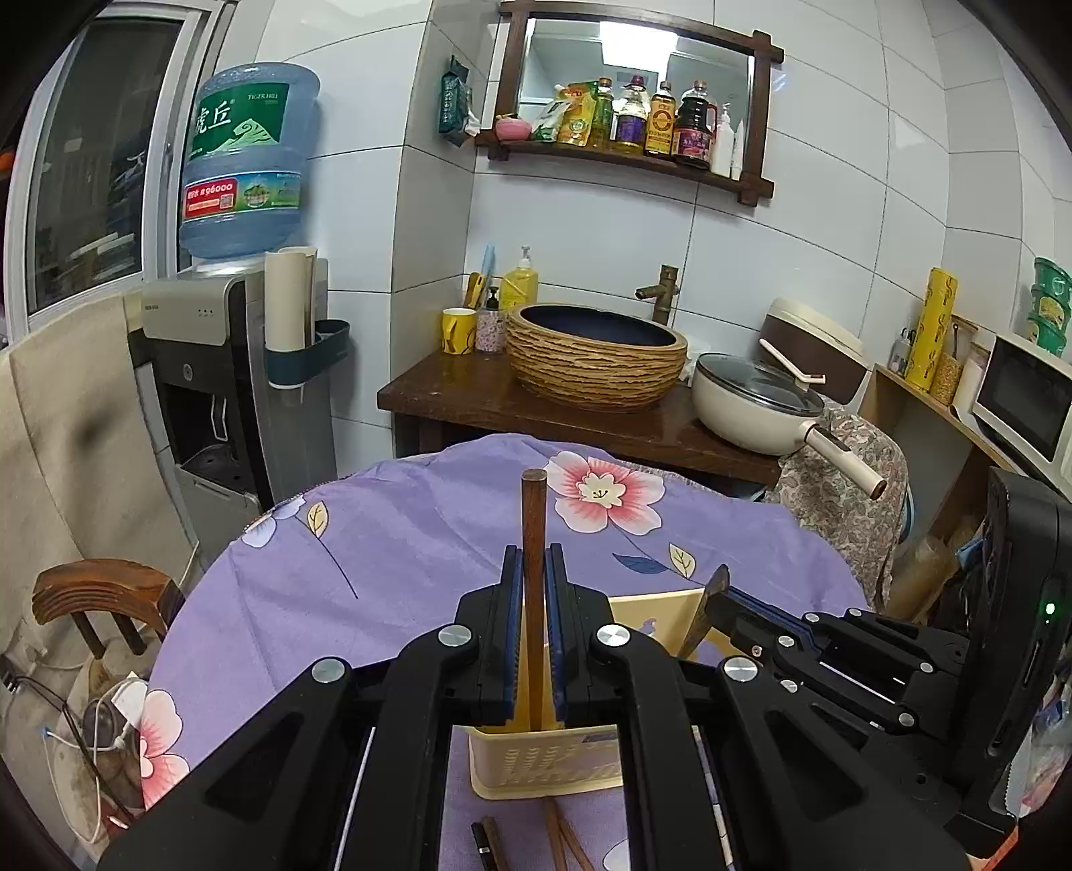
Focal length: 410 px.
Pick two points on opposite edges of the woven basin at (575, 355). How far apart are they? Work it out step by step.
True size ≈ 33.5 cm
Edge pixels: (507, 341), (677, 376)
Size in the image = sqrt((677 - 507)^2 + (376 - 341)^2) = 174 px
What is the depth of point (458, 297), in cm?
107.2
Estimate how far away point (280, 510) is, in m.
0.410
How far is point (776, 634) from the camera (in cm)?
13.4
